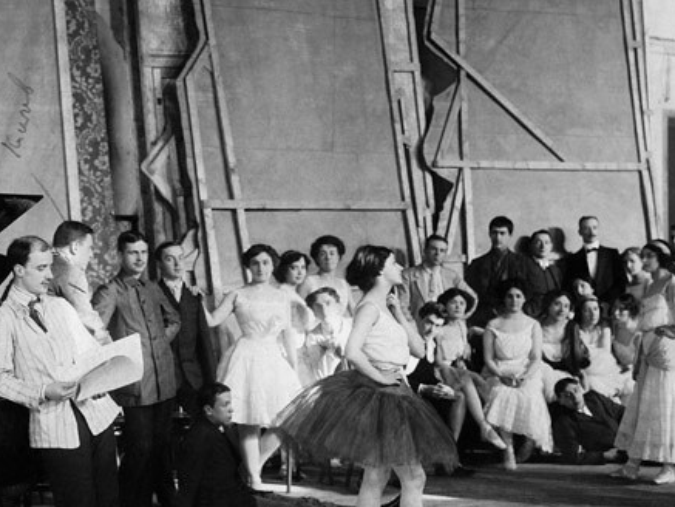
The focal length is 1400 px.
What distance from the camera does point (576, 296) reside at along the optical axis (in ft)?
33.0

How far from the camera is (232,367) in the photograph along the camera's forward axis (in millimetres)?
7806

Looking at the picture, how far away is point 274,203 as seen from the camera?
9.89 m

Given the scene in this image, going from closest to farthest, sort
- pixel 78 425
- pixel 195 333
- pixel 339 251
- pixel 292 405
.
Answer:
pixel 78 425 → pixel 292 405 → pixel 195 333 → pixel 339 251

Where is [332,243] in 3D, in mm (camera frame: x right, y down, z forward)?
(-32, -66, 9241)

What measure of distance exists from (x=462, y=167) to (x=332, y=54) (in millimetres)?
1368

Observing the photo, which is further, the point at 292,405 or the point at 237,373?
the point at 237,373

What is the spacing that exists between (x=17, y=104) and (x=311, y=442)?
13.5 feet

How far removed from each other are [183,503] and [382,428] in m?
1.53

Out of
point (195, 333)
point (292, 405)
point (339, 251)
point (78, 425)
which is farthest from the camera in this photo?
point (339, 251)

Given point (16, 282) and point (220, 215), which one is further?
point (220, 215)

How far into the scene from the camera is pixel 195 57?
969 cm

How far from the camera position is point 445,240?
1036 cm

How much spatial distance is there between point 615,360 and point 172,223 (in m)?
3.23

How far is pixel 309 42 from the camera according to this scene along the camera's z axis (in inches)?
410

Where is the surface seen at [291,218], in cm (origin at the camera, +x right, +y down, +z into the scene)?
(-33, -25, 1000)

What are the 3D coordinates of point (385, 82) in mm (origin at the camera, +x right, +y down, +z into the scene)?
(360, -1294, 10706)

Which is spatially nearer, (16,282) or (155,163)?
(16,282)

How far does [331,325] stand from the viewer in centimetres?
854

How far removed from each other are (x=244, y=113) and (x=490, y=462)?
2969 millimetres

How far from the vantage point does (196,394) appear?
7.53 meters

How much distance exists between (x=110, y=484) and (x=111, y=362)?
0.53 metres

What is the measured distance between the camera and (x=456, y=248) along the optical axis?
10795mm
